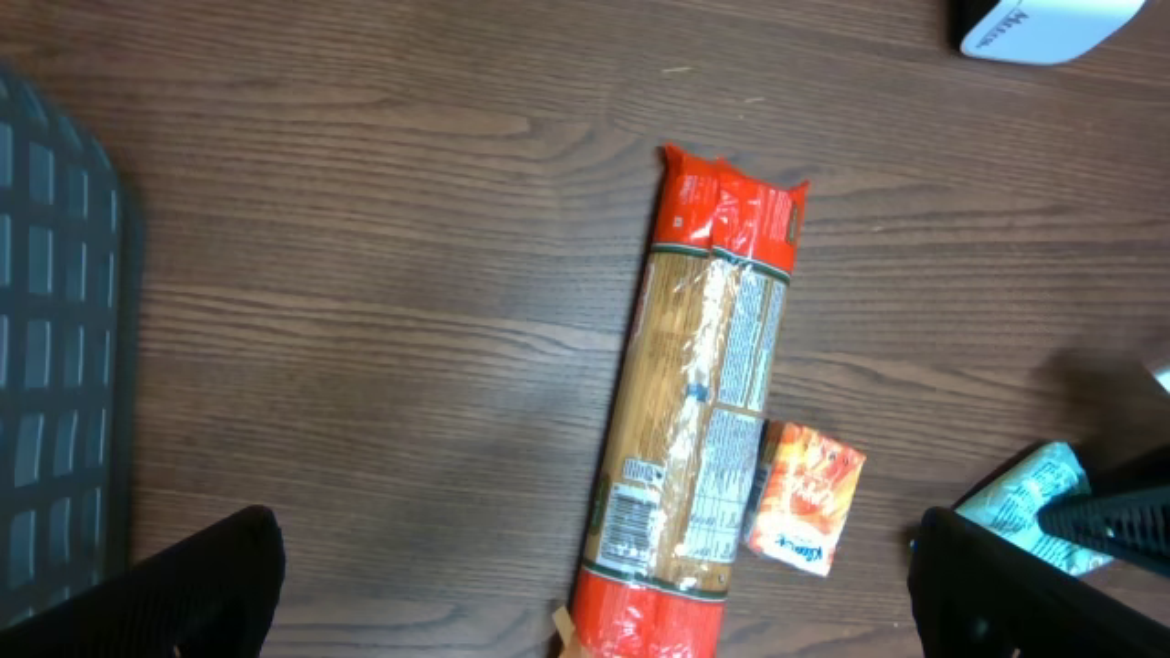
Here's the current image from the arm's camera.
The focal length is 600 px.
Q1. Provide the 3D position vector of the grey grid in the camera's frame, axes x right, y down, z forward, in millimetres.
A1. (-220, -62, 243)

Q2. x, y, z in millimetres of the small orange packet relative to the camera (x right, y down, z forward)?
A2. (124, 76, 333)

